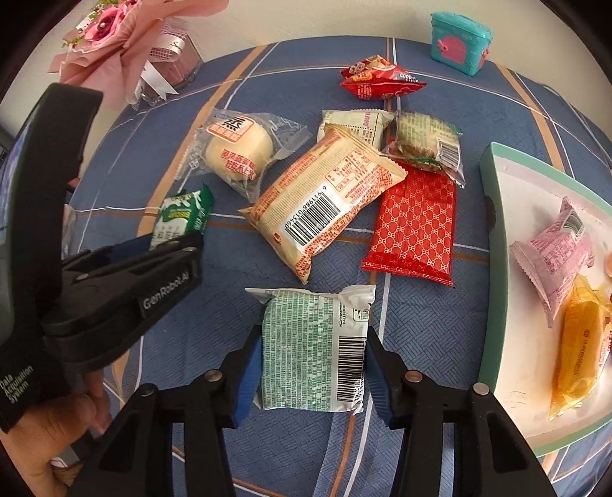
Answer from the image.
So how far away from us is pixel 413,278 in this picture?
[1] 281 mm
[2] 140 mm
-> [2]
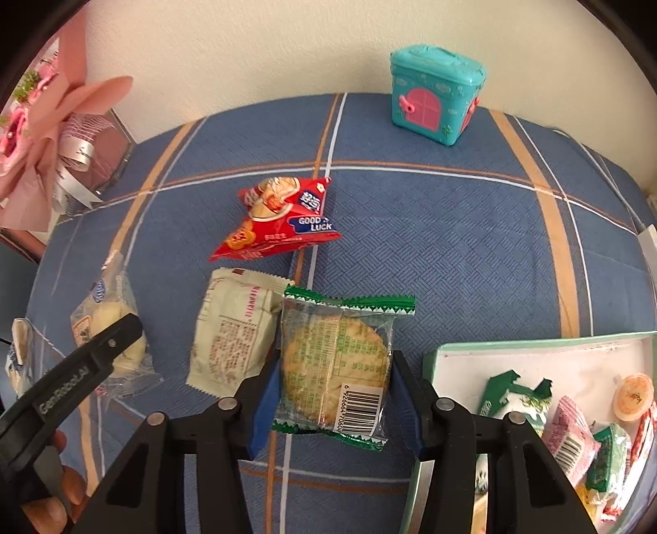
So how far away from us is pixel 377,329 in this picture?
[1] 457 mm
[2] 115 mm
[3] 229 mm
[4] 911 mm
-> [2]
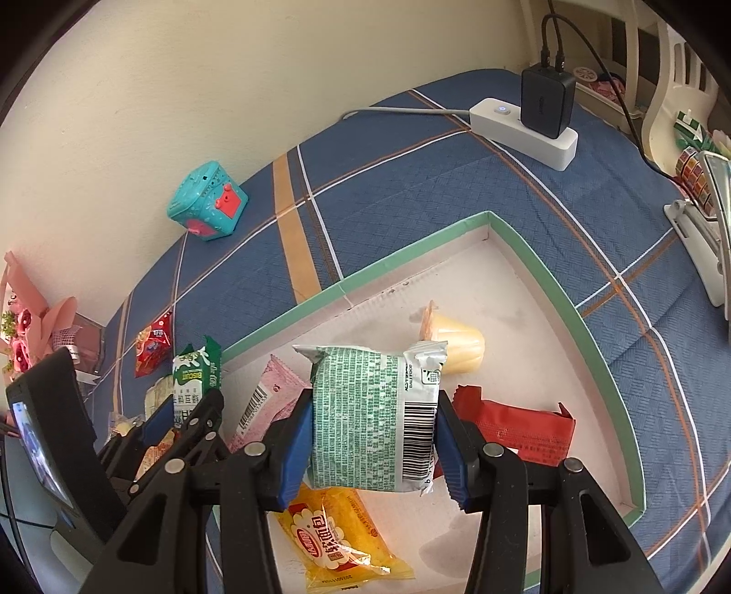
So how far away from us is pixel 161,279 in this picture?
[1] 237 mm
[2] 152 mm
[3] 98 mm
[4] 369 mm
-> [4]
